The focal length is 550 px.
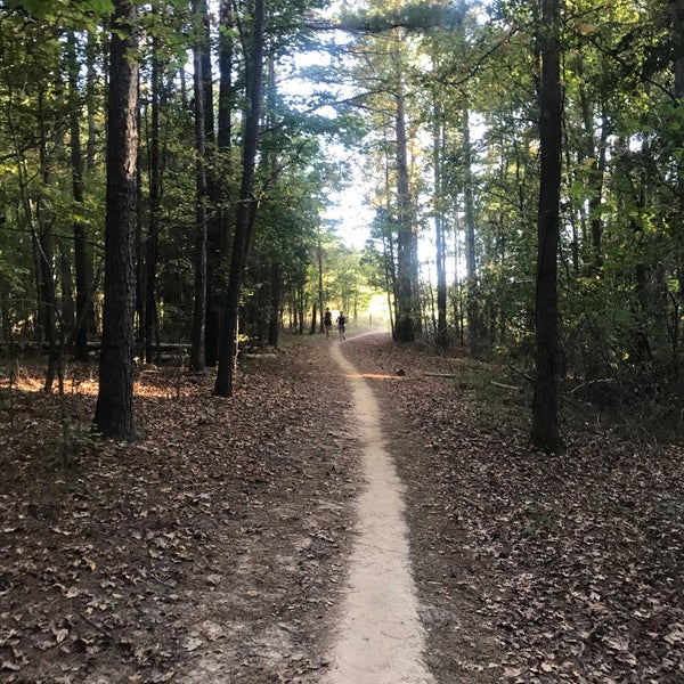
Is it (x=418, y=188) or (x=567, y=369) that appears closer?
(x=567, y=369)

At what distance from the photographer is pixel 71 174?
14.8 m

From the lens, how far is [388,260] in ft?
104

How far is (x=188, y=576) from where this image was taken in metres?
5.33

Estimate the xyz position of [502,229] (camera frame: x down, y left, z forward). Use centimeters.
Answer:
(-400, -571, 1958)

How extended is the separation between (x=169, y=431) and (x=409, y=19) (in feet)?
37.5

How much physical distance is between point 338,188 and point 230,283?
8868 mm

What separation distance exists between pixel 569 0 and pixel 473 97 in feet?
9.14

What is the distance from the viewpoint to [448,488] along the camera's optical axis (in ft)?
27.5

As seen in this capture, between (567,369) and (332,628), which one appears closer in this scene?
(332,628)

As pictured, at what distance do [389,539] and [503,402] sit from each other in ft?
26.7

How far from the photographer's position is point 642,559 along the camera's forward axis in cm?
619

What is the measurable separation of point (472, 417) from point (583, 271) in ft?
17.0

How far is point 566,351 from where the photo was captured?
13.4 metres

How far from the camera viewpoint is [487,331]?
74.1 ft

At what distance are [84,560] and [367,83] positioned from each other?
58.0 ft

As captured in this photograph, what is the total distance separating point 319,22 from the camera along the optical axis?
15.3 m

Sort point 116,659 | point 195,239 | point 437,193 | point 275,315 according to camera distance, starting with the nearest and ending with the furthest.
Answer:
point 116,659 < point 195,239 < point 437,193 < point 275,315

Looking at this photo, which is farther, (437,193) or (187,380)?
(437,193)

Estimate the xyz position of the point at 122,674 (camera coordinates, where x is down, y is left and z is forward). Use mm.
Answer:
(2381, 1572, 3936)

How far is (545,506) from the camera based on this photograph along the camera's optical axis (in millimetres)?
7586

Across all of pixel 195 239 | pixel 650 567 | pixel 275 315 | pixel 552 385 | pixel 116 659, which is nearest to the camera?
pixel 116 659

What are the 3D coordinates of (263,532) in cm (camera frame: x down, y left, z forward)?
(227, 93, 652)
